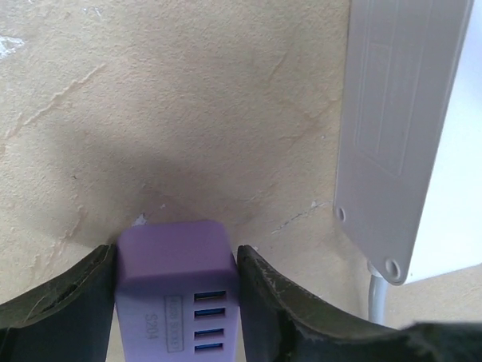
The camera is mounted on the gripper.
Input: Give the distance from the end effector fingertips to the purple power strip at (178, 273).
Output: around 2.7 cm
